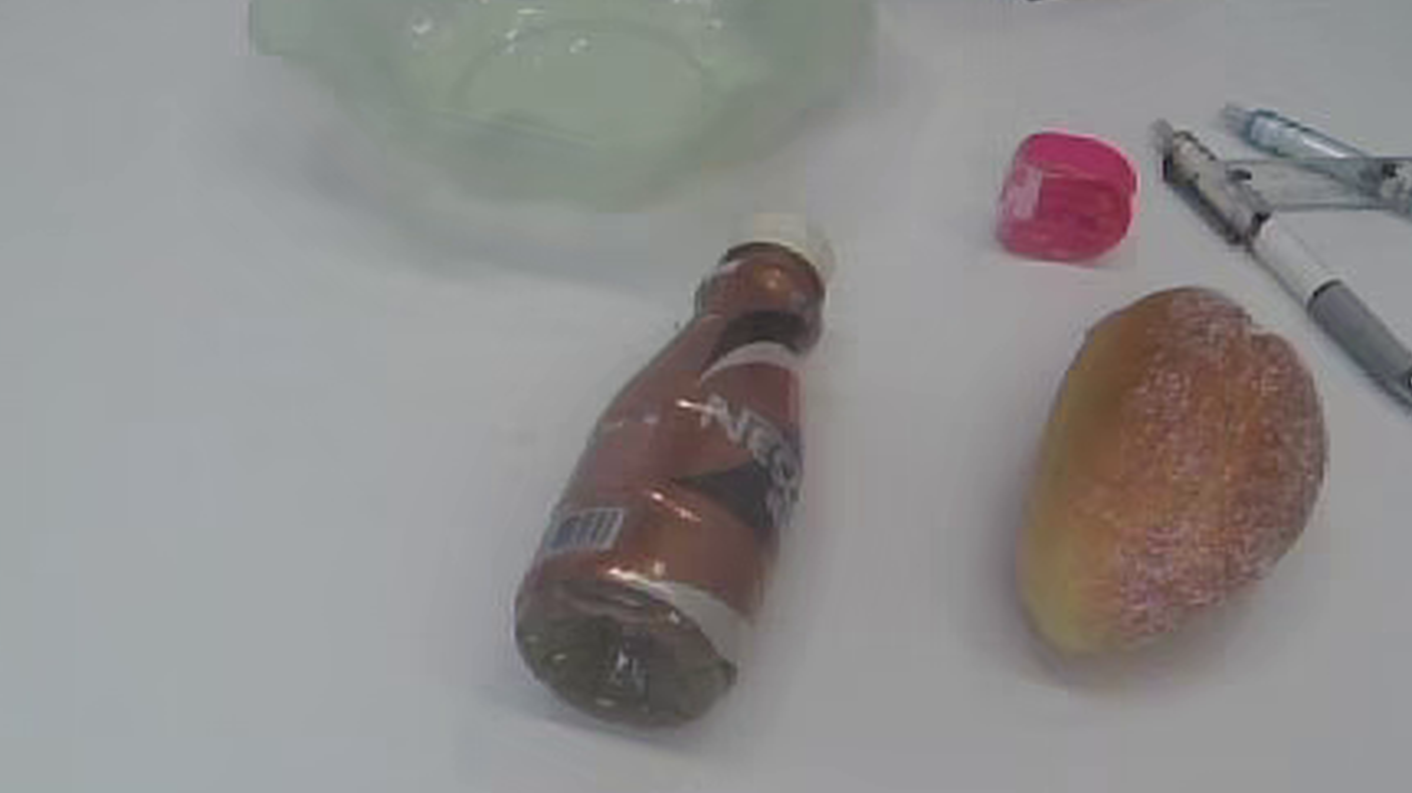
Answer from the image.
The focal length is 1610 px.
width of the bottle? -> 2.2 inches
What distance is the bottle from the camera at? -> 15.4 inches
